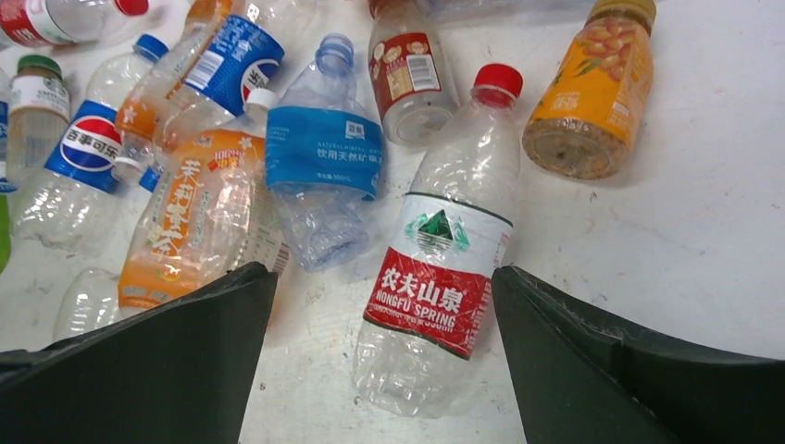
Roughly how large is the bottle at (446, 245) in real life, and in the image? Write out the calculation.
Physical size ≈ 23.2 cm
Opposite edges: (394, 412), (503, 65)
Apparent size = √((503 − 394)² + (412 − 65)²) = 364 px
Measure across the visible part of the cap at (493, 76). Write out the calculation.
Physical size ≈ 3.0 cm
Opposite edges: (478, 72), (522, 84)
Apparent size = √((522 − 478)² + (84 − 72)²) = 46 px
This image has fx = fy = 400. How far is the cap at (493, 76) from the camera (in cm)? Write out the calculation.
Depth = focal length × physical size ÷ apparent size = 400 × 3.0 ÷ 46 = 26.1 cm
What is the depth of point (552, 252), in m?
0.261
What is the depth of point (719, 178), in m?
0.242
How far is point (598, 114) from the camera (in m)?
0.213
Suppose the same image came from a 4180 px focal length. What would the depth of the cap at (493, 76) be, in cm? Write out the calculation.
Depth = focal length × physical size ÷ apparent size = 4180 × 3.0 ÷ 46 = 272.6 cm
